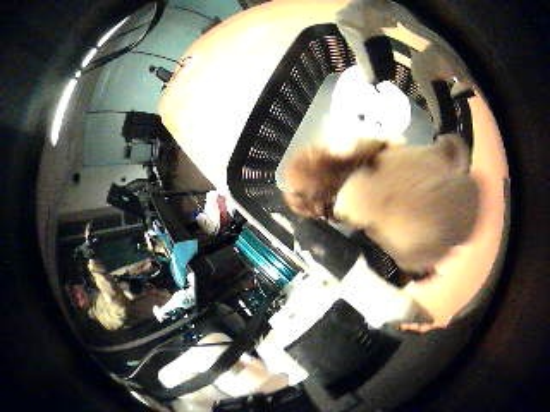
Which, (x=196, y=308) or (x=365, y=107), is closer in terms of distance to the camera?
(x=365, y=107)

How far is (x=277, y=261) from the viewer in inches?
14.68

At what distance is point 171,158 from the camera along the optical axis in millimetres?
2711

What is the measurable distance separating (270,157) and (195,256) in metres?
0.516

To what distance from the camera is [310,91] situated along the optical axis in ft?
0.694

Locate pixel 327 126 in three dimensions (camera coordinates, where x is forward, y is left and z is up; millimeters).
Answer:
(231, -113, 157)

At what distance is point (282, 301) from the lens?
328 millimetres

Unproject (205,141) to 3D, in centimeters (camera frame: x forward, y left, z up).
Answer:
(45.9, 27.4, 24.6)

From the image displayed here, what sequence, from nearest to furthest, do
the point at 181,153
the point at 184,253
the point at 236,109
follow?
the point at 236,109 < the point at 184,253 < the point at 181,153

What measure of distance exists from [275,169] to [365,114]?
210 millimetres

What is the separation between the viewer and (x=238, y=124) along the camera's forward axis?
0.360 m

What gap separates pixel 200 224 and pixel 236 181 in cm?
119.4

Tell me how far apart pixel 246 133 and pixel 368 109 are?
0.569 ft

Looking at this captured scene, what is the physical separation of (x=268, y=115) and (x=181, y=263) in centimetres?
58.8

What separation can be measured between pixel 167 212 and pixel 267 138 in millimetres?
793

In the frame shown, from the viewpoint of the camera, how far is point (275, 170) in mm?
300

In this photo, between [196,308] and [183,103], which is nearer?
[196,308]

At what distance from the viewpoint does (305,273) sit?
32.1 centimetres

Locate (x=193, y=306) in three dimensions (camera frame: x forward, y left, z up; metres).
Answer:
(0.474, 0.409, -0.539)

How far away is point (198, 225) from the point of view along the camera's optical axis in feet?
3.916

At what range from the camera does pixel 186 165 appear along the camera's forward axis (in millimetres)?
2188

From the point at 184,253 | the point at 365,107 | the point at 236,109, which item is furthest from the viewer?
the point at 184,253

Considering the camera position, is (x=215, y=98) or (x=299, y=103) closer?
(x=299, y=103)
